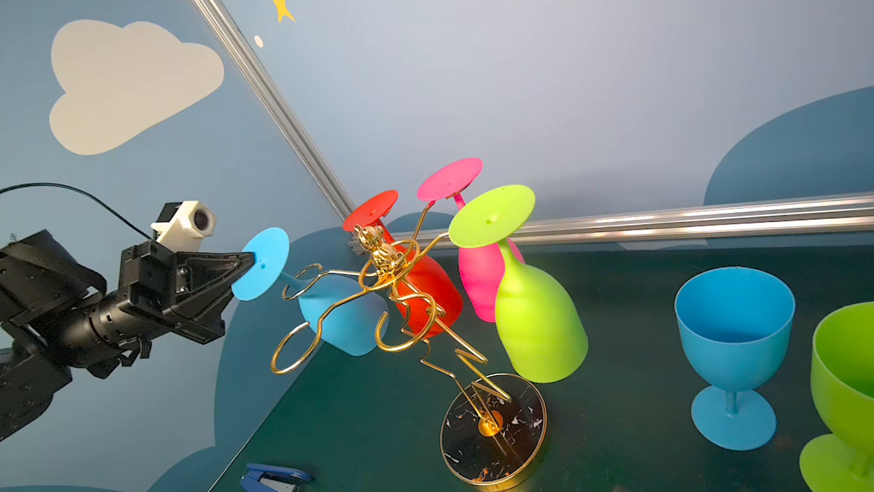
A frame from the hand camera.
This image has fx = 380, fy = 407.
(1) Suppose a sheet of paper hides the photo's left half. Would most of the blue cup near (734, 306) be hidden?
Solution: no
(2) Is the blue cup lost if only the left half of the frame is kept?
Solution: yes
